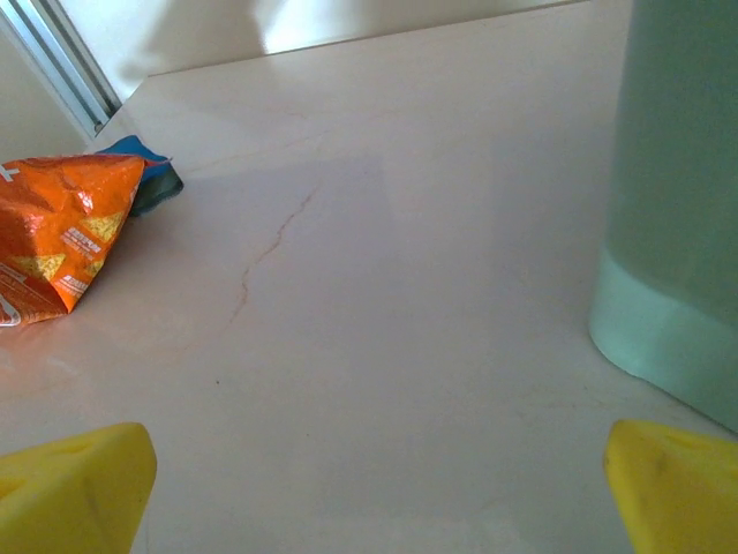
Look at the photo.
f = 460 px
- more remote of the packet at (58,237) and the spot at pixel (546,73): the spot at pixel (546,73)
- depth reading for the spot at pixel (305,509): 6 inches
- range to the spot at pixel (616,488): 4 inches
